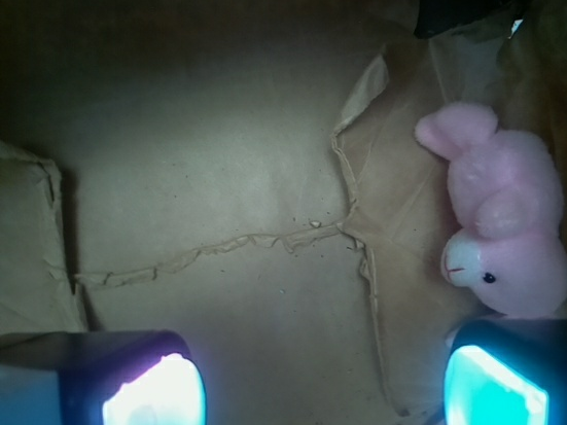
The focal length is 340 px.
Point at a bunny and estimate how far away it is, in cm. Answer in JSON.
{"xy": [506, 254], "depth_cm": 10.9}
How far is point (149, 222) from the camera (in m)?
0.128
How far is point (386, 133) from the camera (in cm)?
13.6
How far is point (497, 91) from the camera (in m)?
0.131
